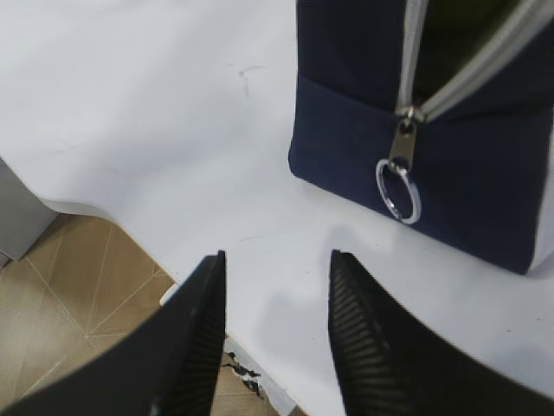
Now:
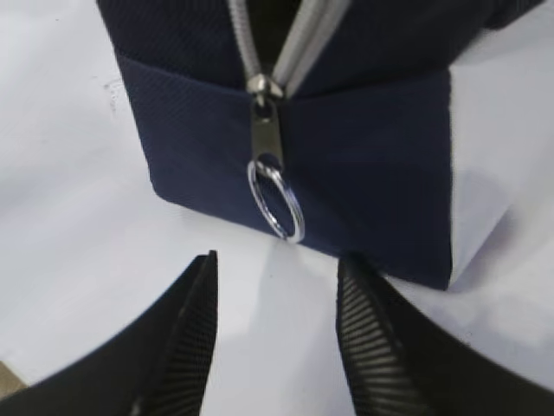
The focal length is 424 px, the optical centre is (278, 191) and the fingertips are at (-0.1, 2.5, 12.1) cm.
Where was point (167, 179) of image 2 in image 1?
[303, 161]
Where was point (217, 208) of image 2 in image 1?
[338, 187]
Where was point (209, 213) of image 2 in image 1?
[328, 190]
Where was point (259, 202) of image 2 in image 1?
[381, 189]
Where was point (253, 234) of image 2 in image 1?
[363, 210]
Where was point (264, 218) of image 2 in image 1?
[383, 202]
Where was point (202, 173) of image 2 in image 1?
[334, 162]
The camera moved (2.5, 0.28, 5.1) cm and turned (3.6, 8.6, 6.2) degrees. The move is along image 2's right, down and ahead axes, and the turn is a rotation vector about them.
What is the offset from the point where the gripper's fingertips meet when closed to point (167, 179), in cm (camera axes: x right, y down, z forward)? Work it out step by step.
Match in image 1: (303, 161)
Lens distortion: small
Without the rotation = (303, 161) rotated by (-3.6, -8.6, -6.2) degrees = (237, 189)
Parallax in x = 237 - 167 = 70 px
Pixels from centre = 237 - 278 = -41 px
Depth = (focal length * move right - pixels from centre * move ahead) / parallax = (424 * 2.5 - (-41) * 5.1) / 70 = (1060 - (-209.1)) / 70 = 1269.1 / 70 = 18.1 cm
Right of the camera = (x - centre x) * depth / focal length = (167 - 278) * 18.1 / 424 = -4.7 cm
Down from the camera = (y - centre y) * depth / focal length = (179 - 191) * 18.1 / 424 = -0.5 cm
Offset = (right, down, depth) - fingertips = (-4.7, -0.5, 18.1) - (-0.1, 2.5, 12.1) = (-4.6, -3.0, 6.0) cm
Between the fingers? no
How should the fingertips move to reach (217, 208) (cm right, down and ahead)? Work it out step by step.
Match in image 1: (338, 187)
Lens distortion: small
Without the rotation = (338, 187) rotated by (-3.6, -8.6, -6.2) degrees = (275, 211)
Parallax in x = 275 - 217 = 58 px
Pixels from centre = 275 - 278 = -3 px
Depth = (focal length * move right - pixels from centre * move ahead) / parallax = (424 * 2.5 - (-3) * 5.1) / 58 = (1060 - (-15.3)) / 58 = 1075.3 / 58 = 18.5 cm
Right of the camera = (x - centre x) * depth / focal length = (217 - 278) * 18.5 / 424 = -2.7 cm
Down from the camera = (y - centre y) * depth / focal length = (208 - 191) * 18.5 / 424 = 0.7 cm
Offset = (right, down, depth) - fingertips = (-2.7, 0.7, 18.5) - (-0.1, 2.5, 12.1) = (-2.6, -1.8, 6.4) cm
Between the fingers? no
